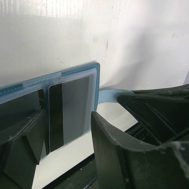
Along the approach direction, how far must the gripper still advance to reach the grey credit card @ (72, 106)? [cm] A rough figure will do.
2 cm.

